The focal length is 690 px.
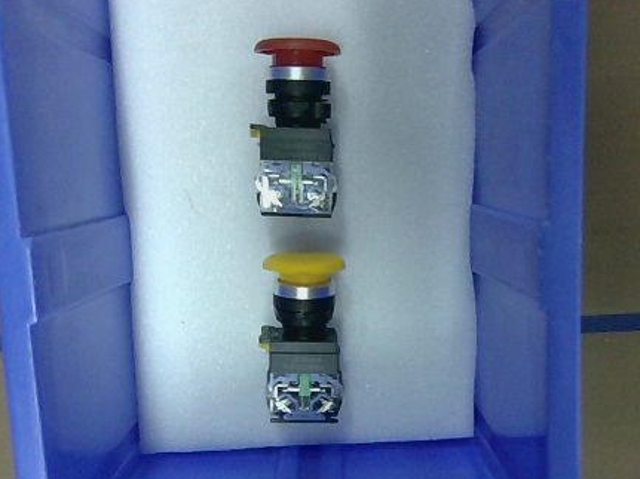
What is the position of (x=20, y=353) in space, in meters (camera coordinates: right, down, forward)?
(-0.104, 0.040, 0.240)

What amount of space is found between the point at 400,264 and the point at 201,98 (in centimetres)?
12.5

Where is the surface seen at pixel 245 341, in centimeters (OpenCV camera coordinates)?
(-3.7, 5.2, 34.6)

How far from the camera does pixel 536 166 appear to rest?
24.3cm

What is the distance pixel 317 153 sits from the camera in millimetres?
307

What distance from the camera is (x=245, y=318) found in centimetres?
34.4

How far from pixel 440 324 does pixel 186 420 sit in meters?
0.14

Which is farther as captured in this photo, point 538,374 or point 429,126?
point 429,126

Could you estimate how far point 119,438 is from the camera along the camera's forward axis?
321 millimetres

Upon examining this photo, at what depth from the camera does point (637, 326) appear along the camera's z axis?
37.3 cm

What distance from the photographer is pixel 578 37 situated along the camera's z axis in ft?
0.74

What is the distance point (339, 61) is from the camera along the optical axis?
332 mm

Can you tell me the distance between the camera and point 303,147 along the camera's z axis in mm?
307

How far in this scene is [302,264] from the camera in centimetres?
31.6

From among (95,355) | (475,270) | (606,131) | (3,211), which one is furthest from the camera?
(606,131)

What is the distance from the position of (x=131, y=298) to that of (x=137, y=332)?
1.8cm

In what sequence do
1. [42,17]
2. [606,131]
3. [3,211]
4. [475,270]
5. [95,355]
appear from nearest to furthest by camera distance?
[3,211] < [42,17] < [95,355] < [475,270] < [606,131]

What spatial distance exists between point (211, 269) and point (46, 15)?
0.13 metres

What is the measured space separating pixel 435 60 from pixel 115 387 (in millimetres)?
215

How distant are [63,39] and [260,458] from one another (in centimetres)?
21.3

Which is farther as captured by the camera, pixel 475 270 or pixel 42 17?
pixel 475 270

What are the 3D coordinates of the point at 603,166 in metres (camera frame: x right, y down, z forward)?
(0.150, -0.038, 0.363)

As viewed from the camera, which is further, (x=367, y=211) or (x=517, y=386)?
(x=367, y=211)
